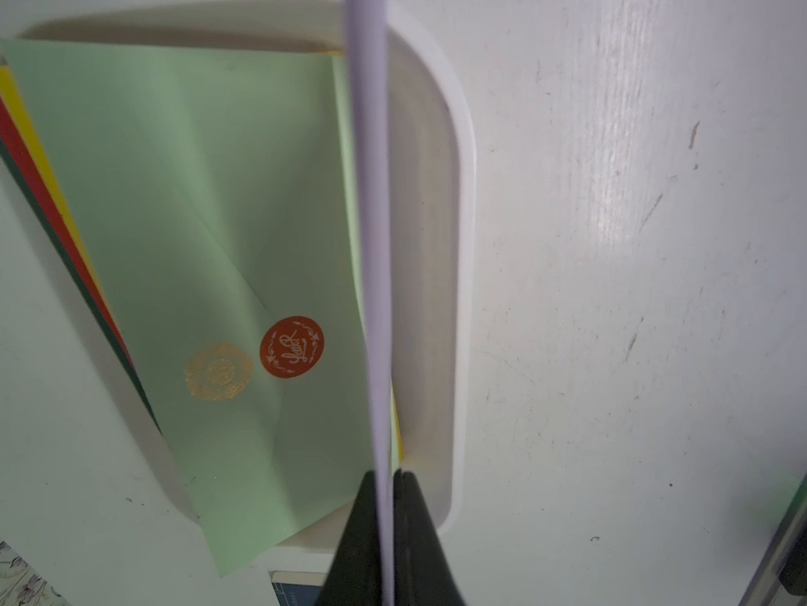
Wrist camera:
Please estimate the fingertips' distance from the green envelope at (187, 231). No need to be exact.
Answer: 4 in
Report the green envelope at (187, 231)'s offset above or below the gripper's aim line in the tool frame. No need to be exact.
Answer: 2 in up
